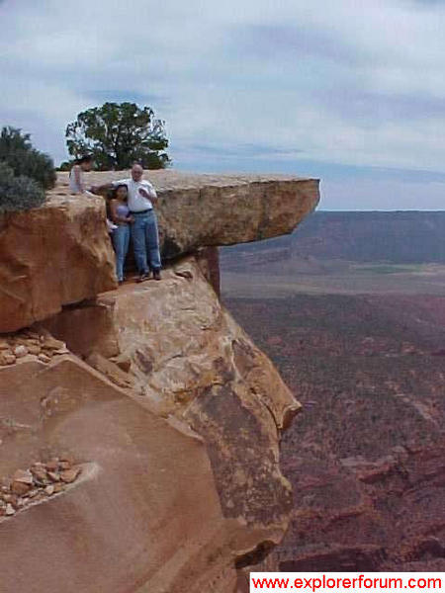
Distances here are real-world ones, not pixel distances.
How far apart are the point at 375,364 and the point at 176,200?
2158 centimetres

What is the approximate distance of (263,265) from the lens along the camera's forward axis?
56812 mm

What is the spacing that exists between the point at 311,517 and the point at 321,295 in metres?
23.2

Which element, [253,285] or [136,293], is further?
[253,285]

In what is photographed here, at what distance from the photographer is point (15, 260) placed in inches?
296

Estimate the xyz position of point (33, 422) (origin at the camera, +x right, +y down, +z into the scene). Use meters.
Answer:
(-1.52, 1.01, 7.38)

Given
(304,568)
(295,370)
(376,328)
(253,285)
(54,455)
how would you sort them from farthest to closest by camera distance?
(253,285)
(376,328)
(295,370)
(304,568)
(54,455)

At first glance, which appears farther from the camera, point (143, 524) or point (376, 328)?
point (376, 328)

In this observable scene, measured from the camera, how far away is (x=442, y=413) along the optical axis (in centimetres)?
2861

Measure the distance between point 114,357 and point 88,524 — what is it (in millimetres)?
2090

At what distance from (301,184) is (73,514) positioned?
6895 mm

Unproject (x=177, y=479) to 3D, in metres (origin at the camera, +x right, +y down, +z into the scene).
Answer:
(-0.40, 1.62, 8.14)

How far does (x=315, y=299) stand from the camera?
42.7m

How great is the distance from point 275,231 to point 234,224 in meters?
0.72

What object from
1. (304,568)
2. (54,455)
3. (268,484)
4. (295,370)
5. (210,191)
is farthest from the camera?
(295,370)

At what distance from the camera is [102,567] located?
7289mm

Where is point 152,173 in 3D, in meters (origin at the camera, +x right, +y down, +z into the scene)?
(-1.04, -1.84, 13.80)

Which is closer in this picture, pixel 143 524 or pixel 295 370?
pixel 143 524

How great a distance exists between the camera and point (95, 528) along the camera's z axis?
7.27 m

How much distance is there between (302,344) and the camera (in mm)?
33219

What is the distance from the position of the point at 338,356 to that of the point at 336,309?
7.40m

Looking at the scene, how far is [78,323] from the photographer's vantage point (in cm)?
858

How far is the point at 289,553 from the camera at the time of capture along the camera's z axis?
21.4 metres
